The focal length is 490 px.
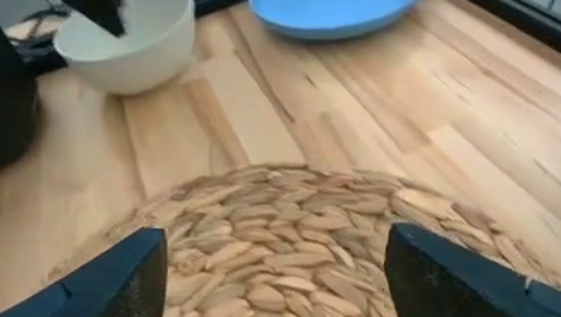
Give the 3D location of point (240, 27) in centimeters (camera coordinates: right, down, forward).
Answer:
(-5.0, -16.0, 59.5)

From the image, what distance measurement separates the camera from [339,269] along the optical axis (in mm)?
323

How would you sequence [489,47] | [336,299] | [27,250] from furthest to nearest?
[489,47], [27,250], [336,299]

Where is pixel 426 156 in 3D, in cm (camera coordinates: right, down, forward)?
(11.4, -0.1, 39.6)

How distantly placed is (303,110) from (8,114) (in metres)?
0.283

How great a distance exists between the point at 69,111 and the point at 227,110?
0.186m

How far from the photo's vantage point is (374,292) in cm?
30.9

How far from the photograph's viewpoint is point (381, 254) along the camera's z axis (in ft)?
1.072

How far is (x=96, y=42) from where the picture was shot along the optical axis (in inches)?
21.64

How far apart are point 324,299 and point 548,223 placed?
0.521 ft

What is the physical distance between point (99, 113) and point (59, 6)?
1.016 feet

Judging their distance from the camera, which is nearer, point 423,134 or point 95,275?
point 95,275

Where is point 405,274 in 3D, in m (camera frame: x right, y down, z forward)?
(0.025, 0.023, 0.100)

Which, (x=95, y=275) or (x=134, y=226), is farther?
(x=134, y=226)

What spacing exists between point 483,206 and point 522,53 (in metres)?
0.194

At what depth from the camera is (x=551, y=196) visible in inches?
13.95

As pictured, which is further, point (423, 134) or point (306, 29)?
point (306, 29)

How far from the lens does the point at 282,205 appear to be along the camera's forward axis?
0.369 metres

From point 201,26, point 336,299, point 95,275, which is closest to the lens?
point 95,275

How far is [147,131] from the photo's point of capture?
1.557ft

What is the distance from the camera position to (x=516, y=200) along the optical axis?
0.355 metres

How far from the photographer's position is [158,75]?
1.630 ft

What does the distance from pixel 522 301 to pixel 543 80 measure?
1.397 feet
